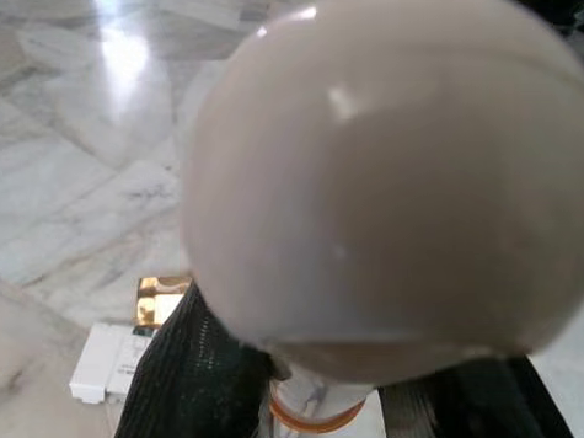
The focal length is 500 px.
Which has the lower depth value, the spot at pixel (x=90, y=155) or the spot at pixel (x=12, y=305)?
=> The spot at pixel (x=12, y=305)
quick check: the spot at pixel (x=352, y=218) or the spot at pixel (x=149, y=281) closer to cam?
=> The spot at pixel (x=352, y=218)
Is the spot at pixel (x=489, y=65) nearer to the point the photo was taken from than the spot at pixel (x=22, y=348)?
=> Yep
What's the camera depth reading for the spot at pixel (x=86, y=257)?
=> About 955 millimetres
